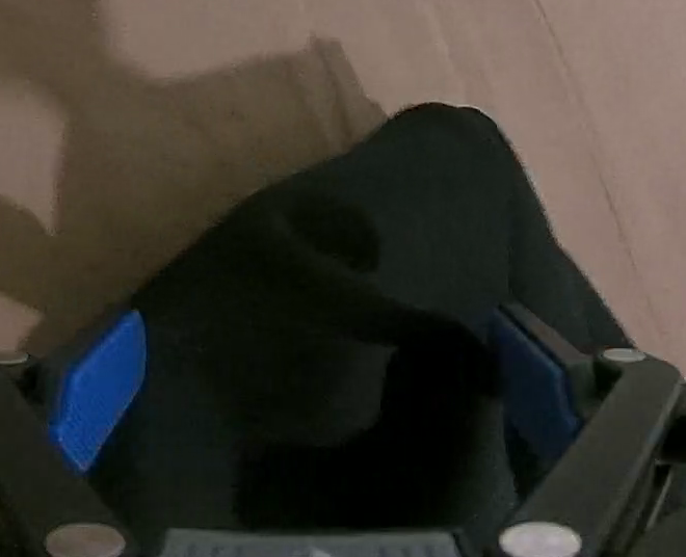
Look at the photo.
Operator: From where the camera sits, does the spot at (377, 310) lie nearer than the spot at (631, 0)? Return a boolean.
Robot: true
Operator: If you measured straight from the spot at (98, 20) to the spot at (563, 537) with a ruler, what would you get?
Robot: 18.7 centimeters
Operator: how far away is the spot at (98, 20) from the camera in this shot
Robot: 20.0 centimeters
